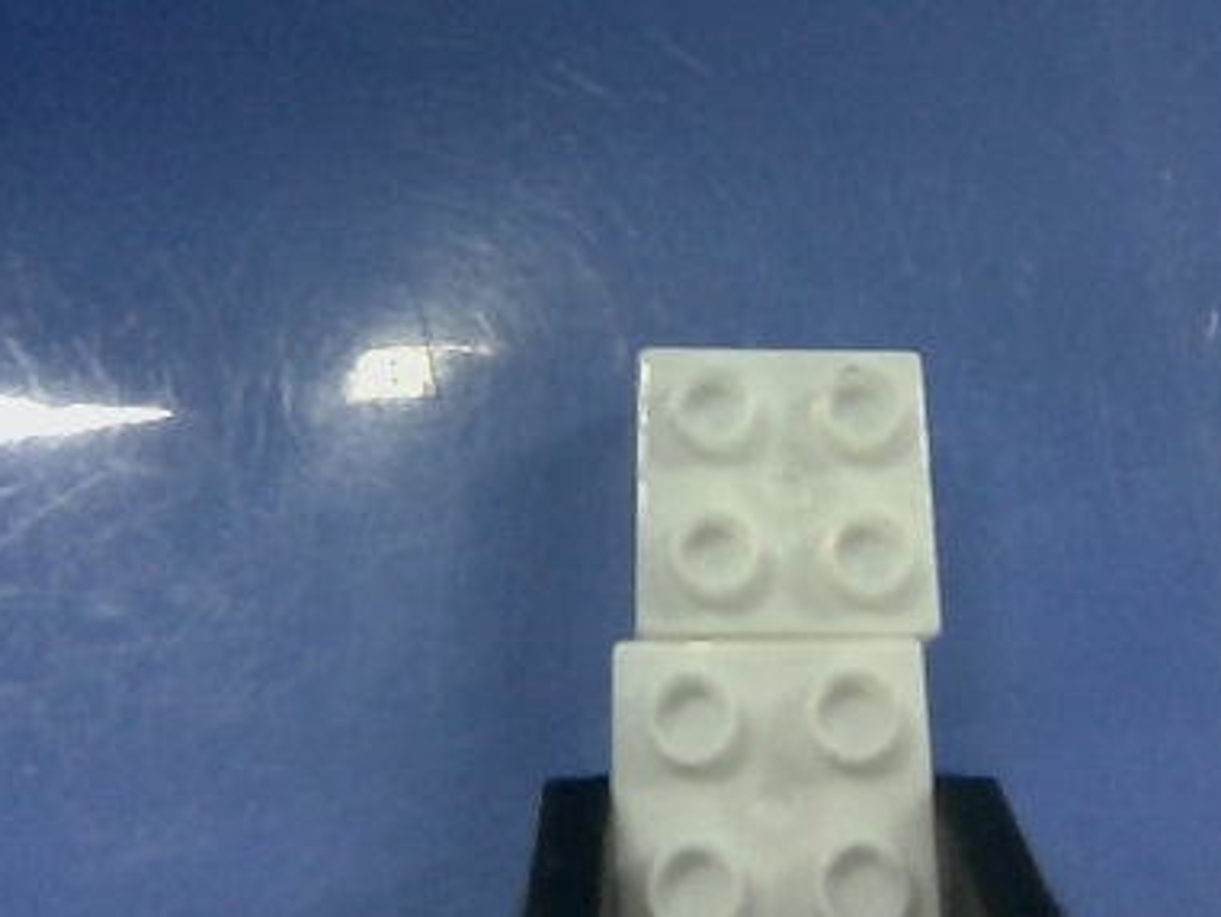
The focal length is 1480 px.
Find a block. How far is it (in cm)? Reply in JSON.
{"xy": [786, 460], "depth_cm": 15.9}
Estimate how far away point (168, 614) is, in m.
0.171
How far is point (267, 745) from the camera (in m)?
0.166
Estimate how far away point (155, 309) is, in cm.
18.5
